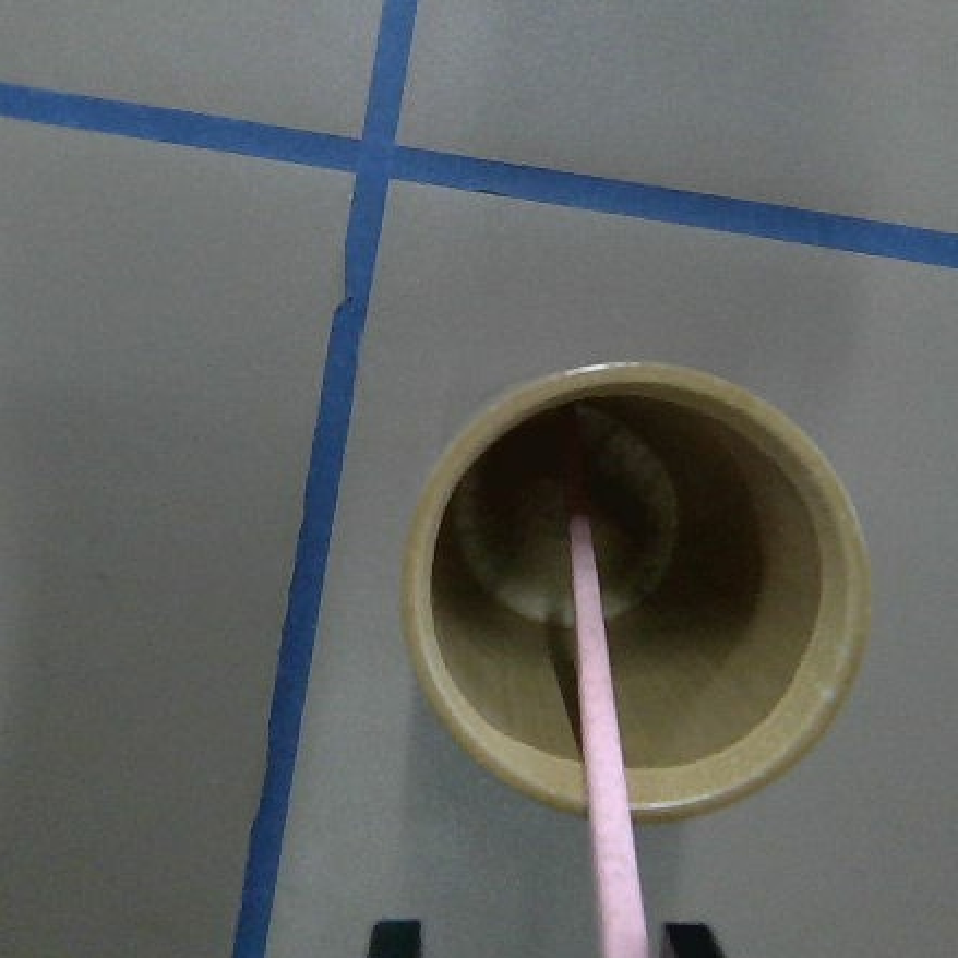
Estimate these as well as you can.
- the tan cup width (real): 0.08 m.
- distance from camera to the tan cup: 0.22 m.
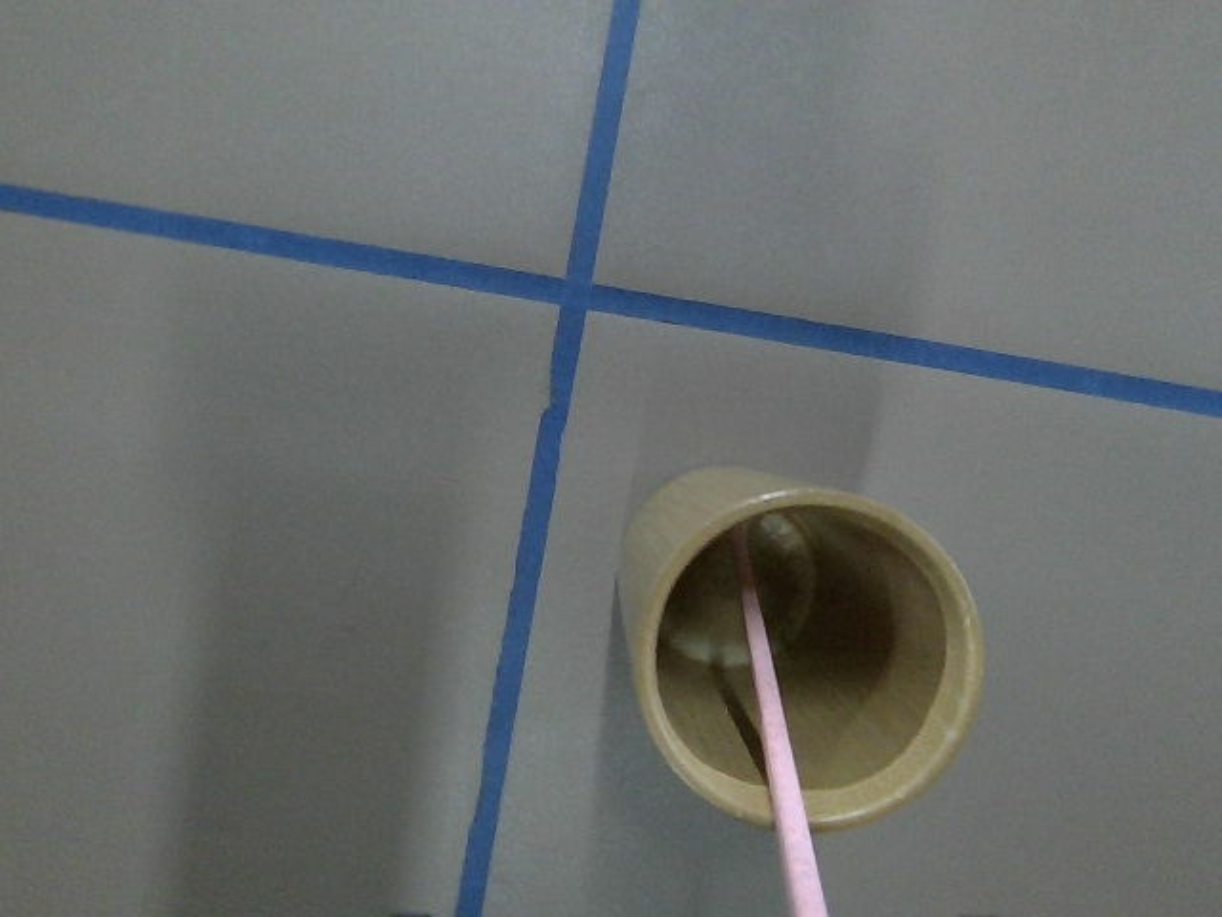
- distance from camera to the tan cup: 0.28 m.
